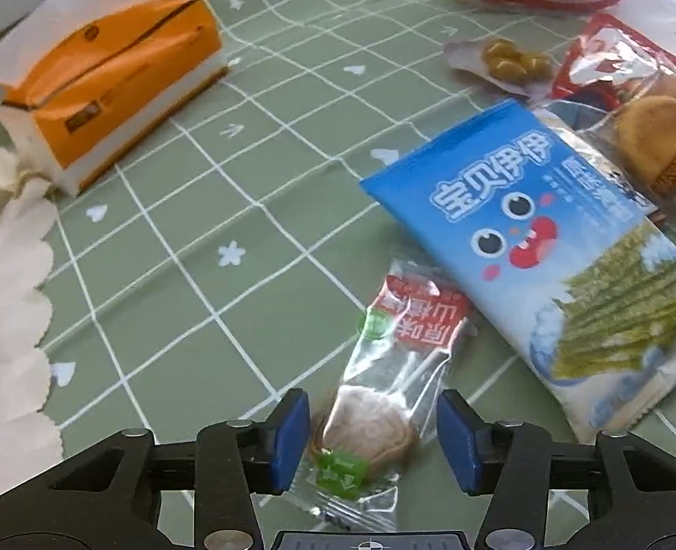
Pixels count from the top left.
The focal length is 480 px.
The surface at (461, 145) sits 8in from the camera.
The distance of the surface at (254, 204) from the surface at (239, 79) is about 6in.
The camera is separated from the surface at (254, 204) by 10in.
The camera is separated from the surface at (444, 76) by 12in.
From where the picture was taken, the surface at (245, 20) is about 16in away.
